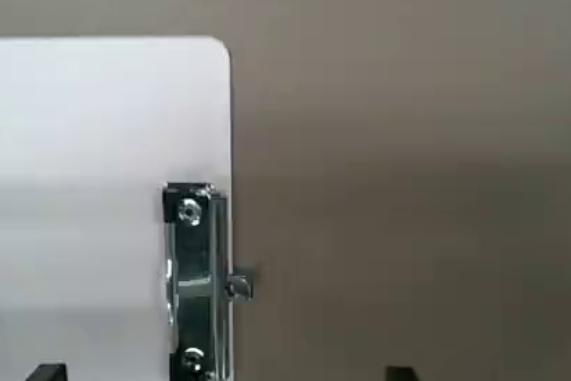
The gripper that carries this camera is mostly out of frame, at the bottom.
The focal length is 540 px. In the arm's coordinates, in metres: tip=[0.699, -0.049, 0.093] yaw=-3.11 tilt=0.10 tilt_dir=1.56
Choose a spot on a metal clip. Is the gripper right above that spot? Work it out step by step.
Metal clip: at (203, 283)
Spot straight below the gripper: (245, 261)
Error right in the picture ≈ -0.020 m
Error up in the picture ≈ -0.009 m
Picture right, in the arm's axes = (cos(yaw), sin(yaw)) = (cos(-3.11), sin(-3.11)) = (-1.000, -0.032)
Picture up, in the arm's axes = (-sin(yaw), cos(yaw)) = (0.032, -1.000)
Move = error right × picture right + error up × picture up = -0.020 × (-1.000, -0.032) + (-0.009) × (0.032, -1.000) = (0.020, 0.010) m
New position = tip + move = (0.699, -0.049) + (0.020, 0.010) = (0.719, -0.039) m
Length of the move = √(0.020² + 0.010²) = 0.022 m
Lined up (within 0.02 m)? 0.022 ≥ 0.02, so no
